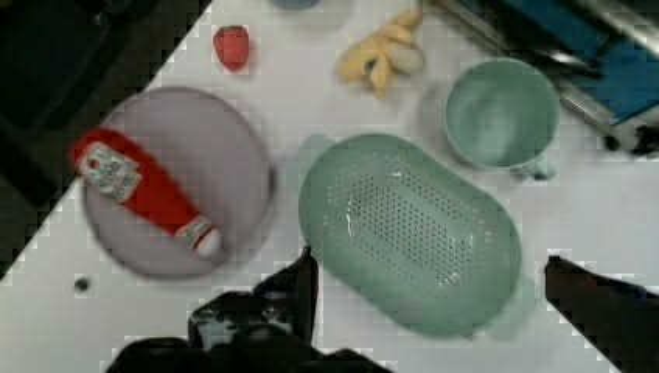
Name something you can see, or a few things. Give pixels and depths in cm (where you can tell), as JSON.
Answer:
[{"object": "ketchup bottle", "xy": [143, 190], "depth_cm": 52.0}, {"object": "grey plate", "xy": [226, 146]}, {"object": "strawberry", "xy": [232, 45]}]

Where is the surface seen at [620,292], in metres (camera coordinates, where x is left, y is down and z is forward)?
(-0.077, 0.030, 0.130)

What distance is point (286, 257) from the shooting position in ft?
1.989

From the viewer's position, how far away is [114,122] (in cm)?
56.2

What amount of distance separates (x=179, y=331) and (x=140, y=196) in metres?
0.187

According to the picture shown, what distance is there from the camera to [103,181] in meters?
0.503

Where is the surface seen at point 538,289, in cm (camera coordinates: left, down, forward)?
(-24.4, 13.2, 58.4)

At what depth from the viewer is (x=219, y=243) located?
570 mm

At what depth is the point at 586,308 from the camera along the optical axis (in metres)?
0.147

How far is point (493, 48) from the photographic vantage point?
58.9 cm

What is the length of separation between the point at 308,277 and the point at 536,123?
45.8 cm

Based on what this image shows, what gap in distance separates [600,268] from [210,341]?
60.0 centimetres

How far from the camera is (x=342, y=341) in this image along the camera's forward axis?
1.868ft

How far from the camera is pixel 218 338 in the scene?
10.3 centimetres
